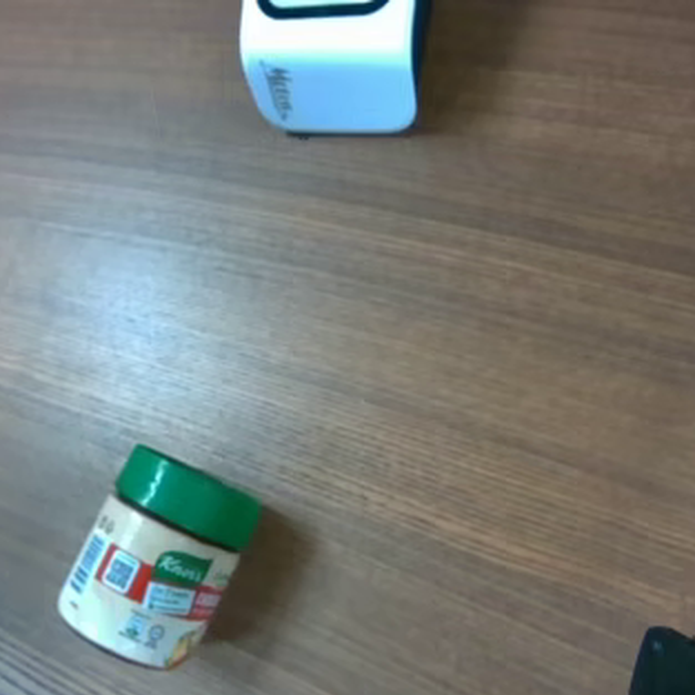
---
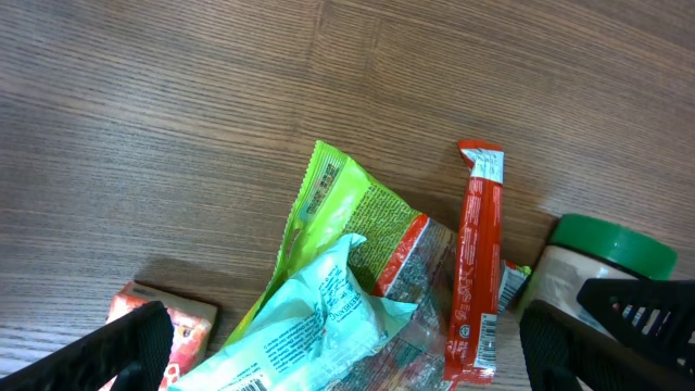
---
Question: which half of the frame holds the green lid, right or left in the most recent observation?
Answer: right

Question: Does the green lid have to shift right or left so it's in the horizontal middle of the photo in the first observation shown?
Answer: right

